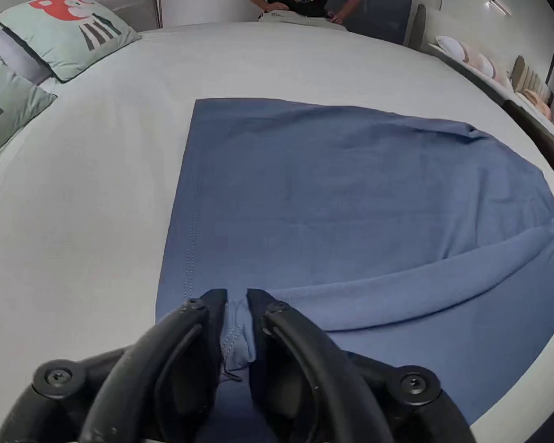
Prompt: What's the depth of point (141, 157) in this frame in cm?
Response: 17.9

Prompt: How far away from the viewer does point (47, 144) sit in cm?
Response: 18.1

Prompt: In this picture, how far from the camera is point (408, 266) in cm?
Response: 14.6

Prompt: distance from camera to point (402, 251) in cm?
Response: 15.2

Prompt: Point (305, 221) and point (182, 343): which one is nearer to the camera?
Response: point (182, 343)

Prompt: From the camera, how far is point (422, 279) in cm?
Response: 13.8

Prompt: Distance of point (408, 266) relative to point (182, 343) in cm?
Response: 14.9

